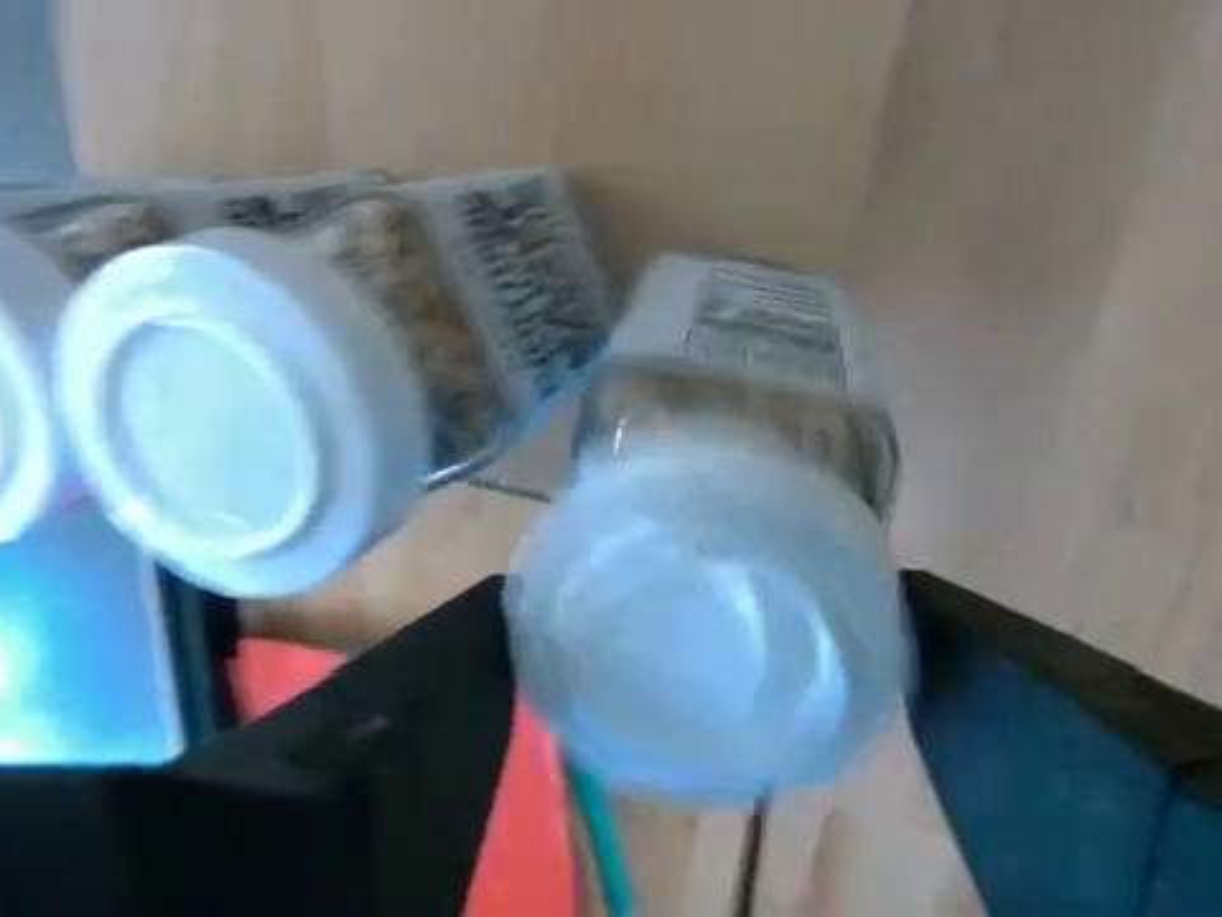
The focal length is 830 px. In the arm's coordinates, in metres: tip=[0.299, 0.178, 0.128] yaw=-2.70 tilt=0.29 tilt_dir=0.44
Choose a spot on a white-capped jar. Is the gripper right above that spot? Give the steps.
White-capped jar: pixel (714, 645)
Spot straight below the gripper: (712, 610)
Error right in the picture ≈ 0.005 m
Error up in the picture ≈ 0.010 m (measured parallel to the ground, though from here the point appears below the landing spot)
Picture right, in the arm's axes = (cos(yaw), sin(yaw)) = (cos(-2.70), sin(-2.70)) = (-0.904, -0.427)
Picture up, in the arm's axes = (-sin(yaw), cos(yaw)) = (0.427, -0.904)
Move = error right · picture right + error up · picture up = 0.005 · (-0.904, -0.427) + 0.010 · (0.427, -0.904) = (0.000, -0.011) m
Goal = tip + move = (0.299, 0.178) + (0.000, -0.011) = (0.299, 0.167) m
Distance to move = √(0.000² + (-0.011)²) = 0.011 m
Lined up (within 0.02 m)? 0.011 < 0.02, so yes
